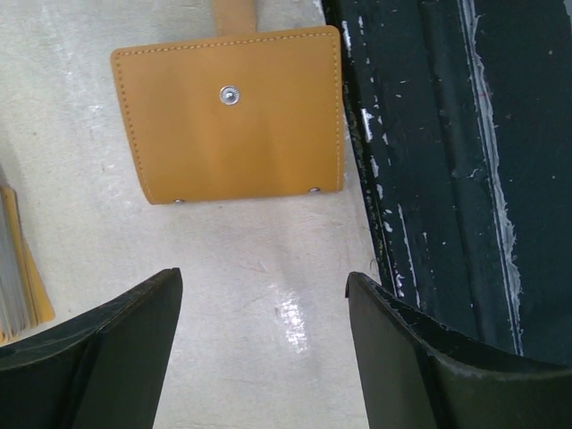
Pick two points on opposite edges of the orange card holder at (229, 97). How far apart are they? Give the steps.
True span ≈ 10.2 cm
Edge pixels: (120, 106), (340, 92)
Span in pixels = √((340 − 120)² + (106 − 92)²) = 220 px
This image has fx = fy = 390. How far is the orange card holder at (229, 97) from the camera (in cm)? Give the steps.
Depth = focal length × true span ÷ span in pixels = 390 × 10.2 ÷ 220 = 18.1 cm
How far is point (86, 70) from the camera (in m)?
0.21
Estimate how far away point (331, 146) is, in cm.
18.9
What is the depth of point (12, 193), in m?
0.21
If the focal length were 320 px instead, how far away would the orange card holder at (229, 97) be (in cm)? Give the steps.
Depth = focal length × true span ÷ span in pixels = 320 × 10.2 ÷ 220 = 14.8 cm
